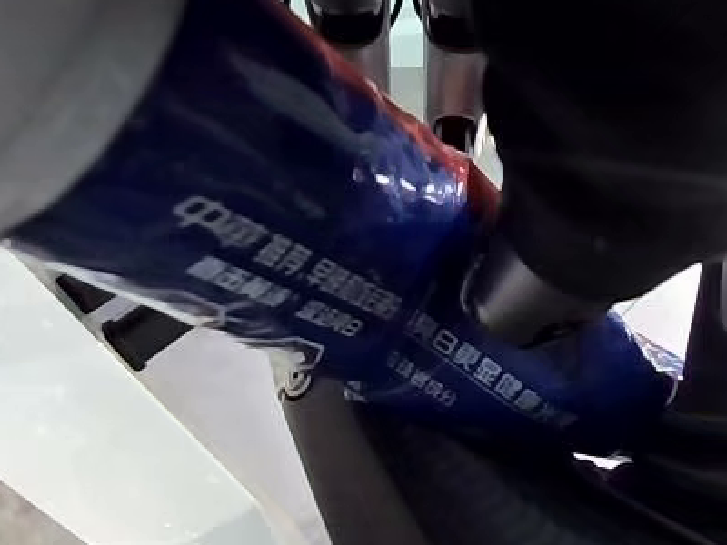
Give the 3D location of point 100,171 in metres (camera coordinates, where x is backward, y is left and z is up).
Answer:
(-0.069, 0.031, 0.012)

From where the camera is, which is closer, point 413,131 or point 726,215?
point 726,215

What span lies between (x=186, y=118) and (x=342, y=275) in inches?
1.25

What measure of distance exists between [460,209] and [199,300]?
0.043 meters

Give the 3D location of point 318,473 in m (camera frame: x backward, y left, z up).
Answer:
(-0.110, 0.008, -0.038)

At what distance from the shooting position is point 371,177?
0.276 ft

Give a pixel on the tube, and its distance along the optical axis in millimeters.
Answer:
(291, 209), 79 millimeters

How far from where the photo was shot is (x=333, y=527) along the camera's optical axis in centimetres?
10.9

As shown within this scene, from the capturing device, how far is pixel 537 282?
79mm

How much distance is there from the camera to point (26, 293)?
0.471 meters

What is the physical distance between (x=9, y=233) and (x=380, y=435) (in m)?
0.064

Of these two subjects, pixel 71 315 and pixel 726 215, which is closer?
pixel 726 215

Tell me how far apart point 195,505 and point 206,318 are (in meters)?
0.556

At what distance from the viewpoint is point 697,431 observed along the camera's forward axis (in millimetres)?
100

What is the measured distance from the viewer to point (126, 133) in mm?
69

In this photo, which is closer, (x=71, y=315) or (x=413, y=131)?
(x=413, y=131)

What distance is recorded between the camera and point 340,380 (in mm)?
100

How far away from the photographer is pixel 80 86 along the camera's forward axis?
6.4 cm
